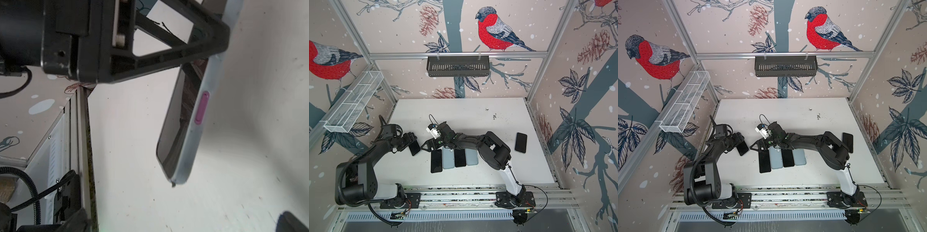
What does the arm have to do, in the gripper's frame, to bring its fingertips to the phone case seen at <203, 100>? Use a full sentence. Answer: I can touch the phone case seen at <203, 100> with my fingertips by moving 15 millimeters right, 28 millimeters up and 59 millimeters forward.
